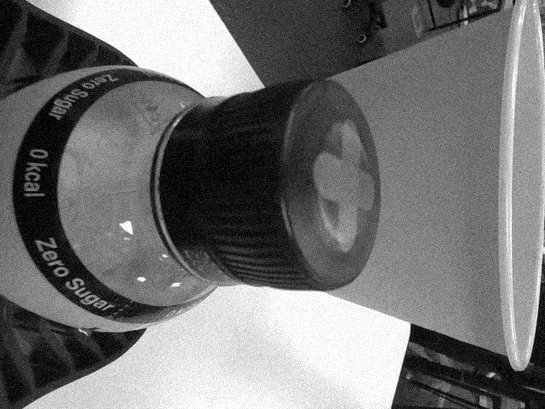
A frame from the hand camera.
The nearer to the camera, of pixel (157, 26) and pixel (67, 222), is pixel (67, 222).
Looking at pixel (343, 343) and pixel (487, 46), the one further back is pixel (343, 343).
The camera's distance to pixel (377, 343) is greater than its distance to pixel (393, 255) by 41 cm.
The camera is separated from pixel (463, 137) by 13 cm.
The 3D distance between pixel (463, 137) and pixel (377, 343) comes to 53 cm.
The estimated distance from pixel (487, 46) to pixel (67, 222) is 17 cm.
